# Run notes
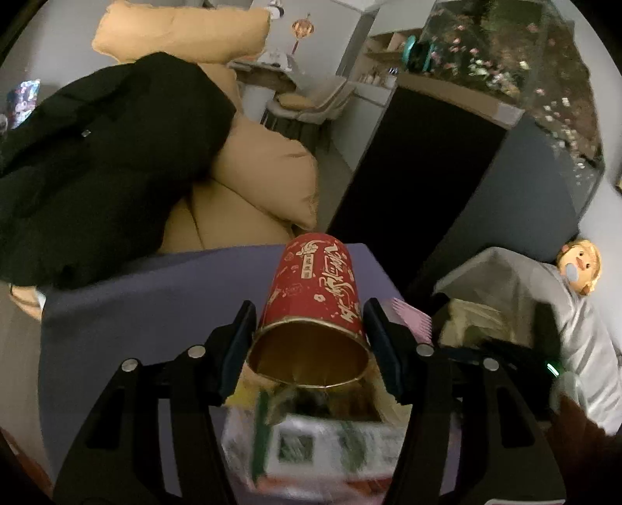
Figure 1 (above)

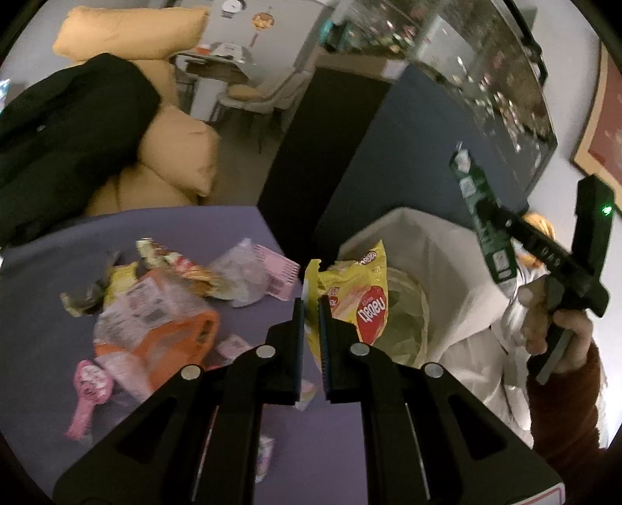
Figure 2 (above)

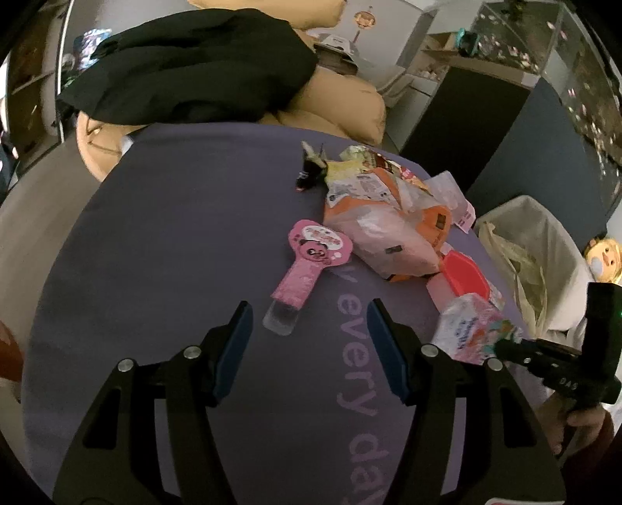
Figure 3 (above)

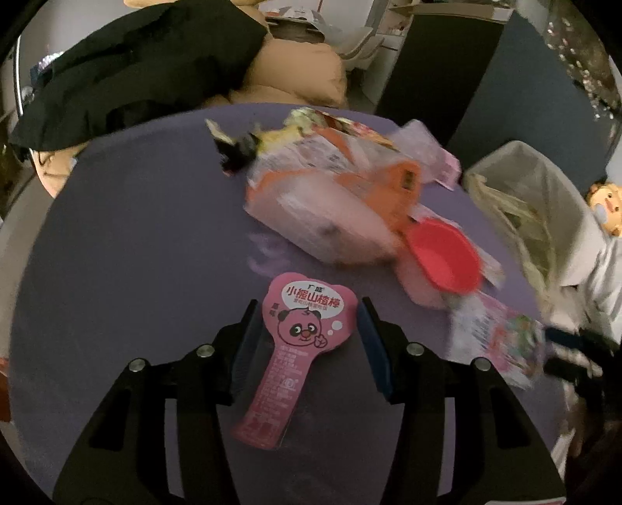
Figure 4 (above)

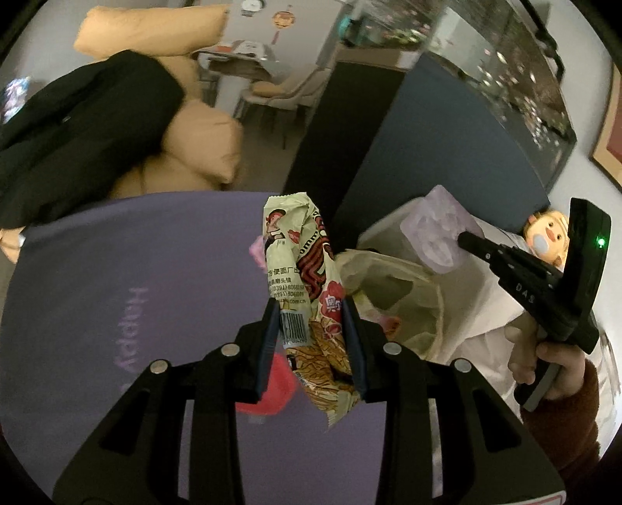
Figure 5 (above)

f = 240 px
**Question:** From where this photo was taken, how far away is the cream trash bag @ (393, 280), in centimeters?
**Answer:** 46

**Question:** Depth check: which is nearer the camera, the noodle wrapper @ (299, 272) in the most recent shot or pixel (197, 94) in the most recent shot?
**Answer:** noodle wrapper @ (299, 272) in the most recent shot

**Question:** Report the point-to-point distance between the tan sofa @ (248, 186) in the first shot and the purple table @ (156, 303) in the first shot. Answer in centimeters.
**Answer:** 29

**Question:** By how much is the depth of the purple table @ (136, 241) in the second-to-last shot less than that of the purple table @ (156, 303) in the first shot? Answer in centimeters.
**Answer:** 9

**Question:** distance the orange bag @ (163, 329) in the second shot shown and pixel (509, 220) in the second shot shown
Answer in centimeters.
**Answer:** 35

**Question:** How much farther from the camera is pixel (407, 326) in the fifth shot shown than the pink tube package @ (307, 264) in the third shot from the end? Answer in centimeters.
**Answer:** 25

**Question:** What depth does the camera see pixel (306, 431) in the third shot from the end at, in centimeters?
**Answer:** 11

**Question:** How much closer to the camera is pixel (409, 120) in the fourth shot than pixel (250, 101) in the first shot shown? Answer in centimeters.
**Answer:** 160

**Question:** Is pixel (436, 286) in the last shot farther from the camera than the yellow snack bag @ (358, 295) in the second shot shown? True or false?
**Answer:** True

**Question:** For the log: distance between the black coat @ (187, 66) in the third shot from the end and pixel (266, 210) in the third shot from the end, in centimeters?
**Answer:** 34

